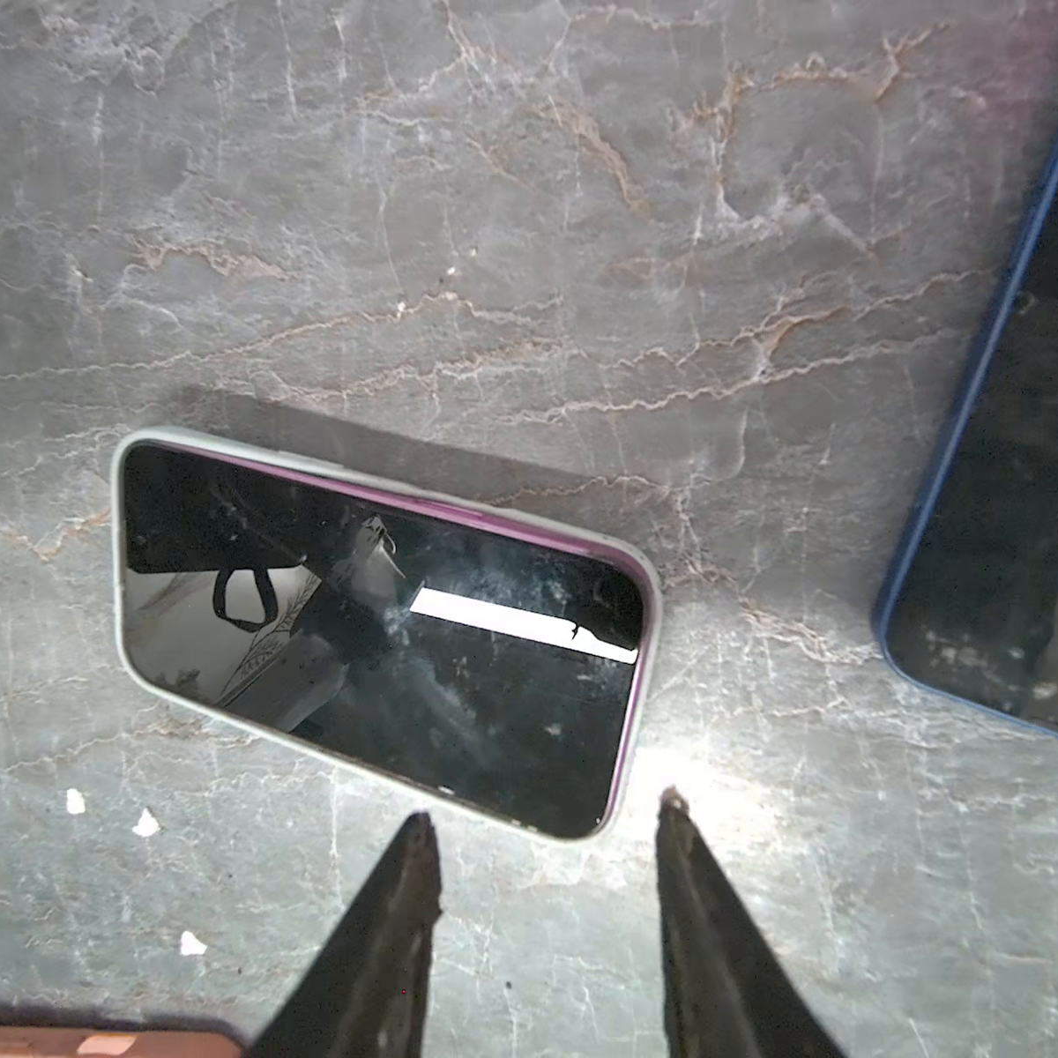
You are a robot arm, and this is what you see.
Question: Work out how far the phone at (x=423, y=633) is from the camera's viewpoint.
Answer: 153 mm

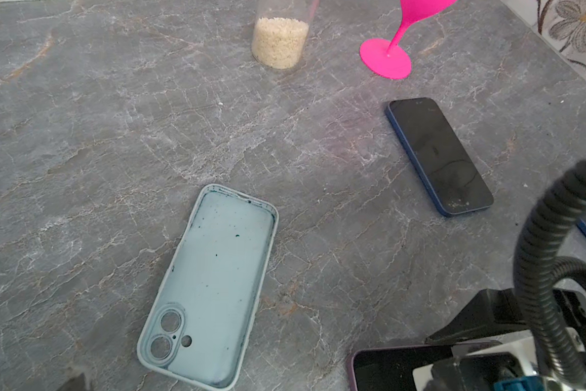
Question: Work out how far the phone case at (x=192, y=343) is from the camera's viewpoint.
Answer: 252 mm

